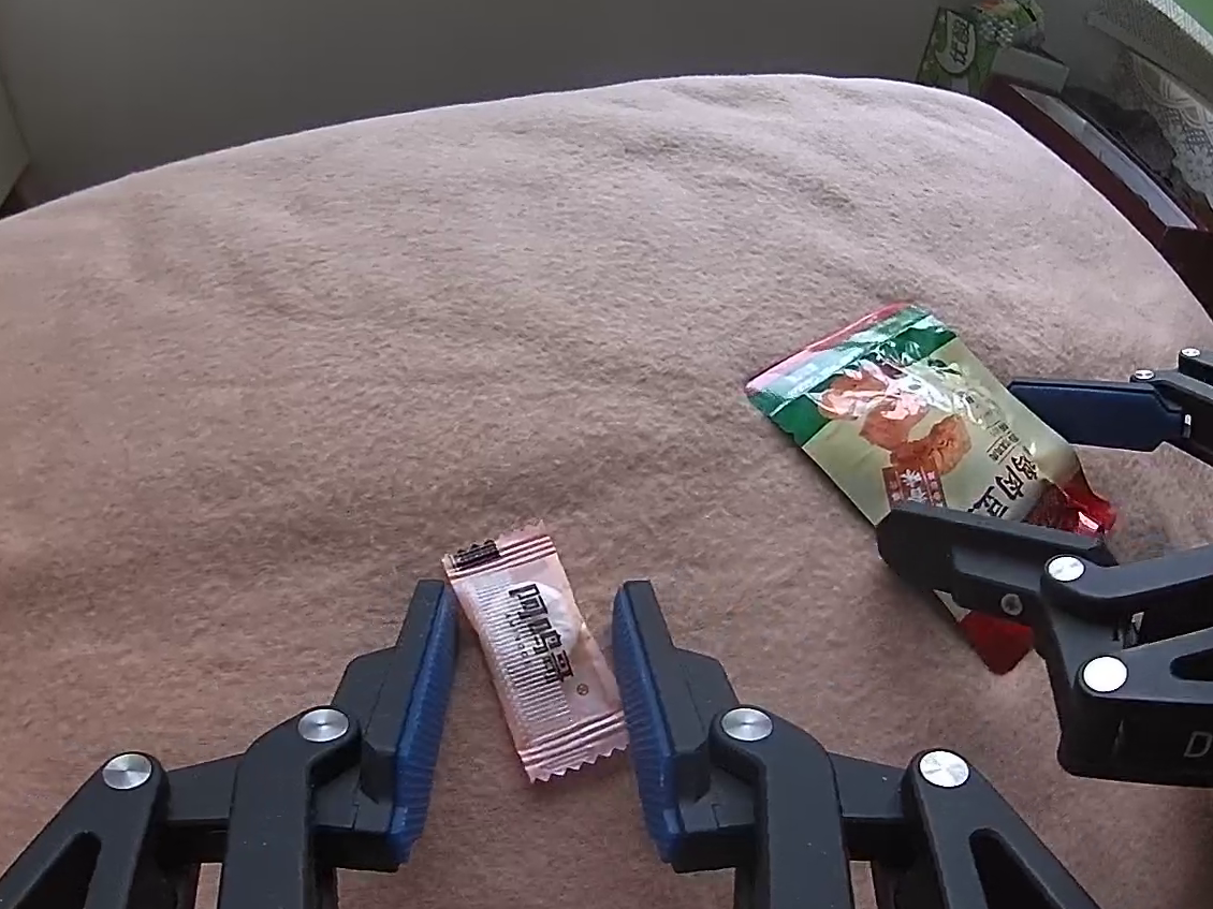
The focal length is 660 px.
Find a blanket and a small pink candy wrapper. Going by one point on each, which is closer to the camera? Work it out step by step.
Blanket: pixel (388, 320), depth ≈ 17.0 cm
Small pink candy wrapper: pixel (543, 663), depth ≈ 11.8 cm
Compare the depths: 11.8 < 17.0
Answer: small pink candy wrapper
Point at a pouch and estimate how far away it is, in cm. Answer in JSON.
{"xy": [914, 433], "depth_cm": 14.7}
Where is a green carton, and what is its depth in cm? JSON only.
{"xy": [978, 41], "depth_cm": 59.0}
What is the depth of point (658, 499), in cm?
14.3
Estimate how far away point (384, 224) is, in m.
0.20
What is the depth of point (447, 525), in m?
0.14
